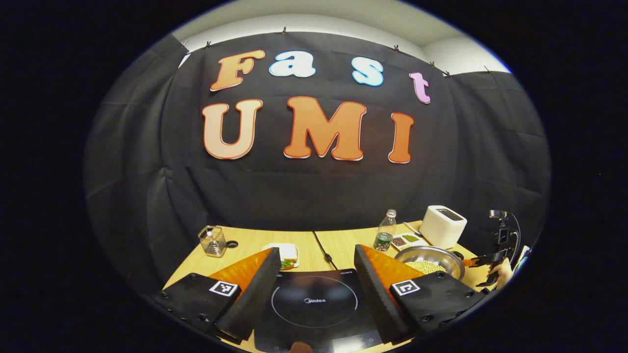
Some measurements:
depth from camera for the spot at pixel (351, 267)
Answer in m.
0.427 meters from the camera.

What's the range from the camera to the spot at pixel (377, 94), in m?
About 0.638 meters.

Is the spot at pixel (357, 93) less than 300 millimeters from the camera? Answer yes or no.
No

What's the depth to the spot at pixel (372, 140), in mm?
About 687 millimeters from the camera.

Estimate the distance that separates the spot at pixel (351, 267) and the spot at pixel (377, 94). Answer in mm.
My estimate is 860 millimeters.

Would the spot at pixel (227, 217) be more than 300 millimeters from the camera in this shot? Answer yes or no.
Yes

